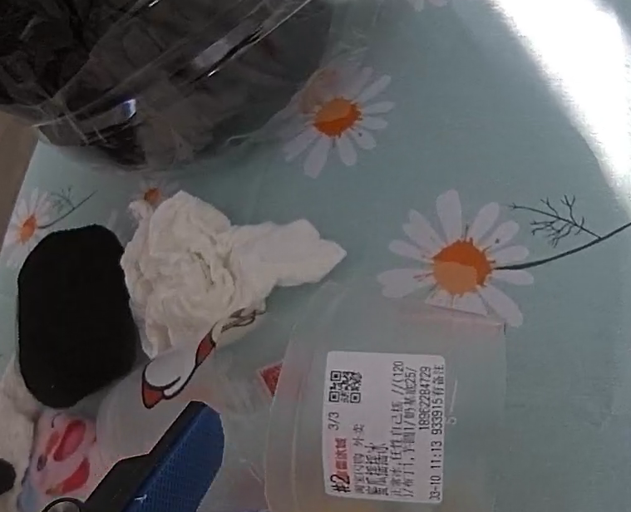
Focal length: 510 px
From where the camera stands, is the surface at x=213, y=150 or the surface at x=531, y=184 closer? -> the surface at x=531, y=184
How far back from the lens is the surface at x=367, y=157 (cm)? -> 22.8 centimetres
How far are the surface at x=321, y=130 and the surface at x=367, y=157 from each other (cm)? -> 3.1 centimetres
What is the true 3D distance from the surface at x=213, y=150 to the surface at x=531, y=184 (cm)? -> 14.3 centimetres
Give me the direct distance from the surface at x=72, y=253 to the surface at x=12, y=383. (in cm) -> 10.0 centimetres
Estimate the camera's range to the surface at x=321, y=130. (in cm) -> 24.3 centimetres
